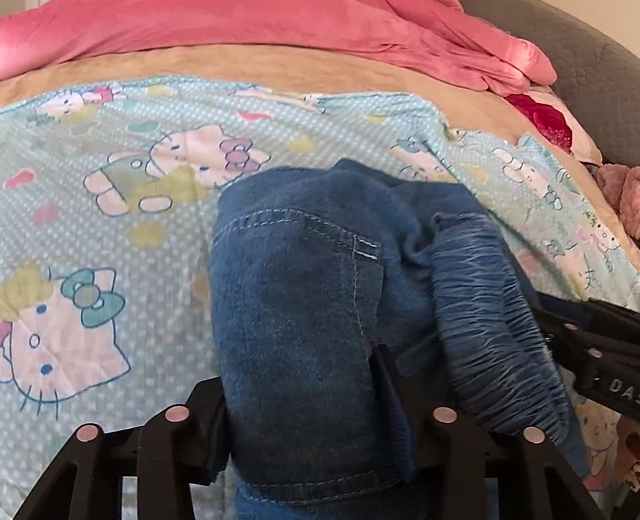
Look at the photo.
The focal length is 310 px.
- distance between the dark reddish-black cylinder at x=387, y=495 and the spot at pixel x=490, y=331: Can't see any dark reddish-black cylinder.
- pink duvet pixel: x=233, y=17
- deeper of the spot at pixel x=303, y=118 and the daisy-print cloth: Not visible.
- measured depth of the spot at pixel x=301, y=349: 9.2 centimetres.
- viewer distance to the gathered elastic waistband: 11.1 centimetres.
